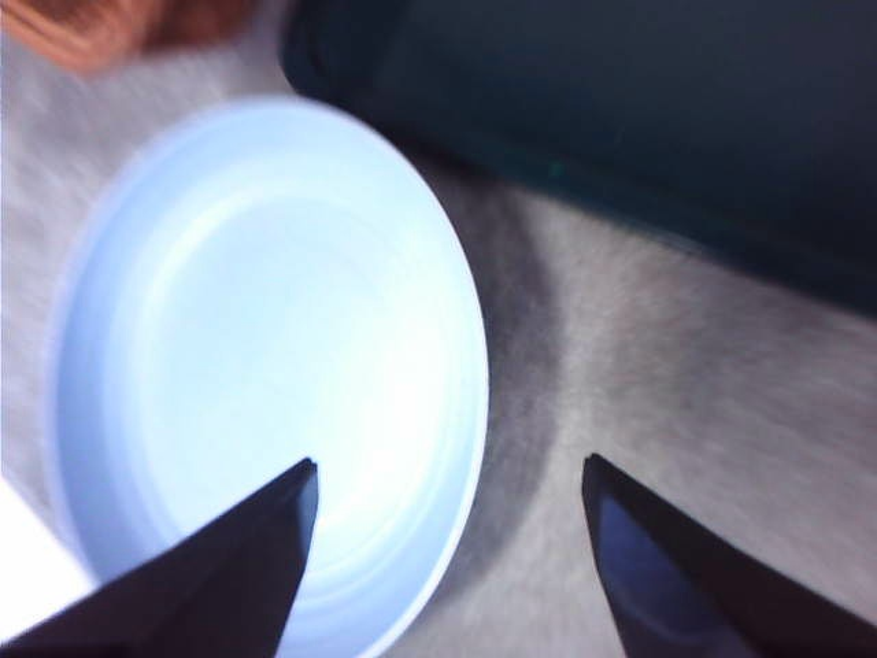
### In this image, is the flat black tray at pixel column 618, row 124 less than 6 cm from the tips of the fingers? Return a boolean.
false

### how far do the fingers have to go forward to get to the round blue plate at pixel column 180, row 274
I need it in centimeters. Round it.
15

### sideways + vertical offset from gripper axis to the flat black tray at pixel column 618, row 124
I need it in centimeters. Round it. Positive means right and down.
(5, -6)

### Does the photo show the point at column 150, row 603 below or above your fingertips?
below

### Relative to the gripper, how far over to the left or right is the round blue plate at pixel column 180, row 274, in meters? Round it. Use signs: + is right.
-0.11

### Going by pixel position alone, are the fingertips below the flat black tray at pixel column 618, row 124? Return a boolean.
true

